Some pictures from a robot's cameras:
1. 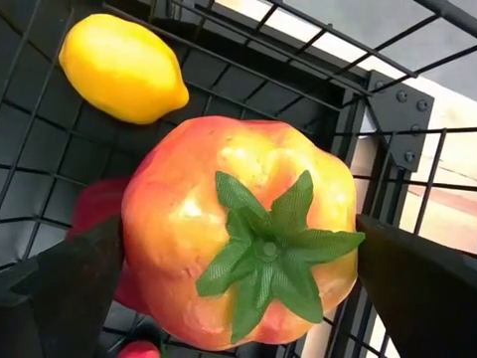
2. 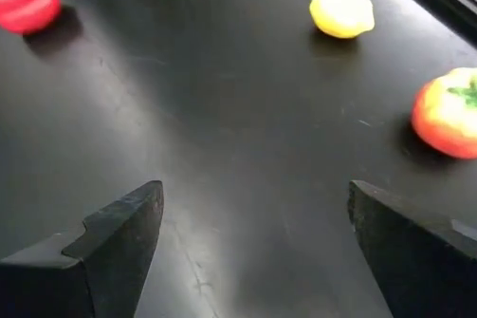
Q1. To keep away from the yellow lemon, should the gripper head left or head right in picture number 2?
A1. Left.

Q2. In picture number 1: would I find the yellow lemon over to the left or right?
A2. Left.

